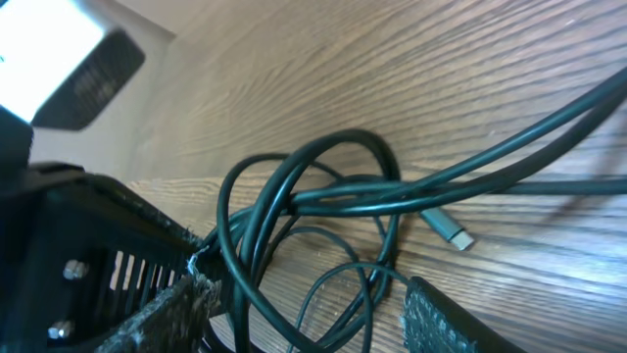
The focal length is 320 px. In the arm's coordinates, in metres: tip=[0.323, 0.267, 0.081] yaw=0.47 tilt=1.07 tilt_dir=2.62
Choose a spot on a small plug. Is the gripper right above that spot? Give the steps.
Small plug: pixel (443, 224)
Where the gripper would land: (445, 297)
Gap right in the image: about 0.006 m
Gap up in the image: about 0.035 m
Image right, in the arm's axes = (cos(yaw), sin(yaw)) = (cos(0.47), sin(0.47)) = (0.892, 0.453)
Image up, in the arm's axes = (-sin(yaw), cos(yaw)) = (-0.453, 0.892)
Move = gap right * image right + gap up * image up = 0.006 * (0.892, 0.453) + 0.035 * (-0.453, 0.892) = (-0.011, 0.034) m
Target = tip + move = (0.323, 0.267) + (-0.011, 0.034) = (0.312, 0.301) m
Length of the move = sqrt((-0.011)^2 + 0.034^2) = 0.036 m
Lined up (within 0.02 m)? 0.036 >= 0.02, so no
